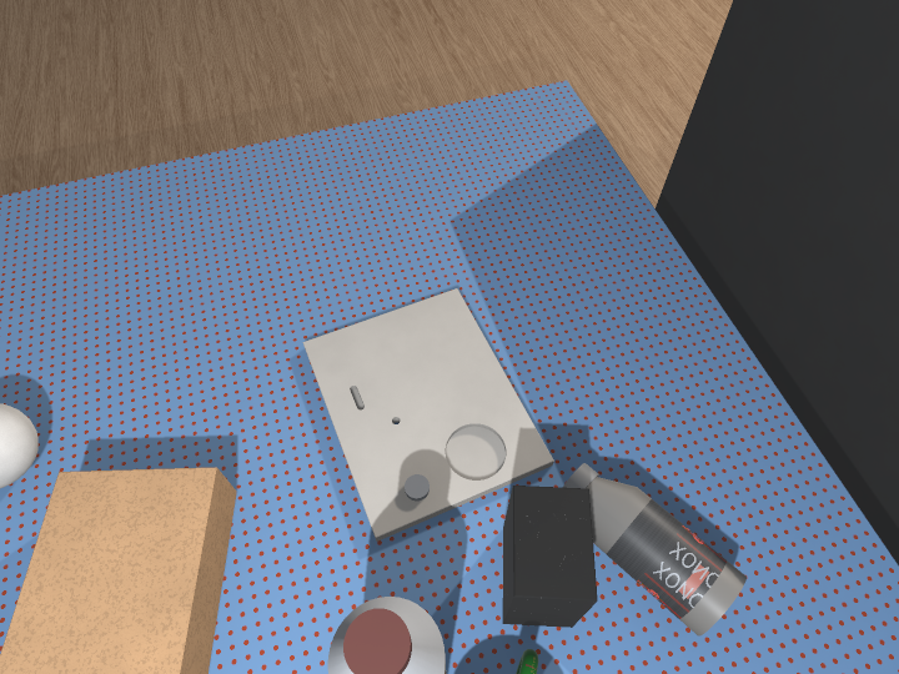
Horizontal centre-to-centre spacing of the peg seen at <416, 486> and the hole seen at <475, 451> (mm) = 55 mm
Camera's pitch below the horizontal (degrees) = 57°
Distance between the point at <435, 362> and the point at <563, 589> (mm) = 232 mm
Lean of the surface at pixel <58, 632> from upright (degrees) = 90°
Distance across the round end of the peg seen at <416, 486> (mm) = 19 mm
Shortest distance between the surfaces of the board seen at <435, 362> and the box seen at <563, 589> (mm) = 29 mm
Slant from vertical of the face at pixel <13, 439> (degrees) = 26°
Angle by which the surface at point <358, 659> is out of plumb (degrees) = 90°
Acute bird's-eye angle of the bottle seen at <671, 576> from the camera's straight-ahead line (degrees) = 45°
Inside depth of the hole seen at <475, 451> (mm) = 6 mm
